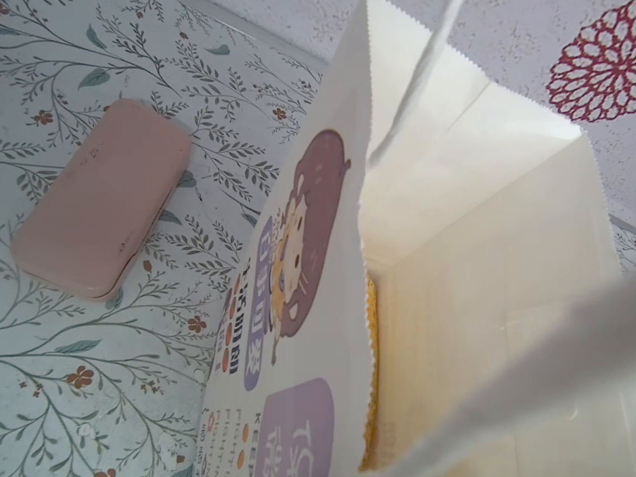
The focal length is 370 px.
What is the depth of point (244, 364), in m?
0.186
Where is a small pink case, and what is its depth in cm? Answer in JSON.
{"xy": [81, 236], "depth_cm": 28.3}
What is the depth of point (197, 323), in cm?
32.9
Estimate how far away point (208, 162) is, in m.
0.375
